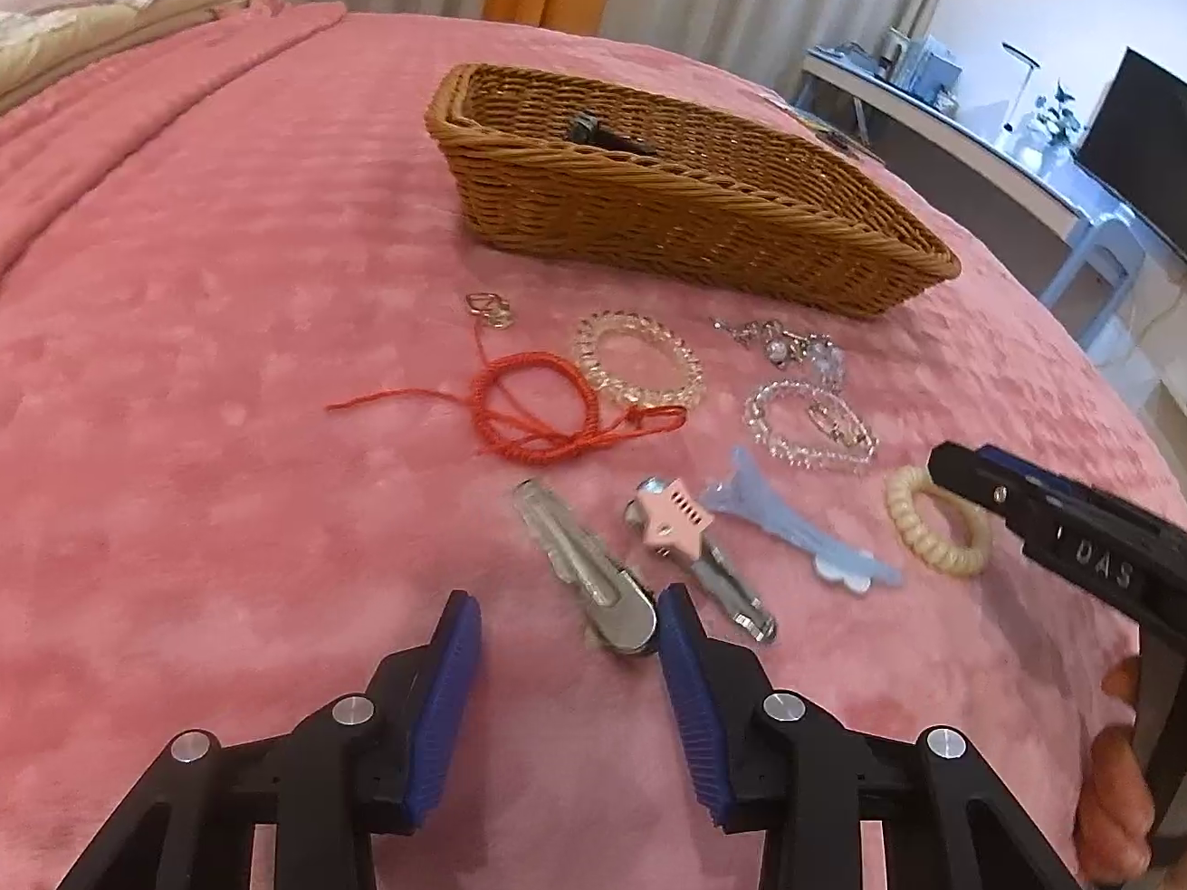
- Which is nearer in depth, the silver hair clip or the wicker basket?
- Between the silver hair clip and the wicker basket, the one closer to the camera is the silver hair clip.
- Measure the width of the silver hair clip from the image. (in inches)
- To grasp the silver hair clip, the gripper must open about 0.6 inches.
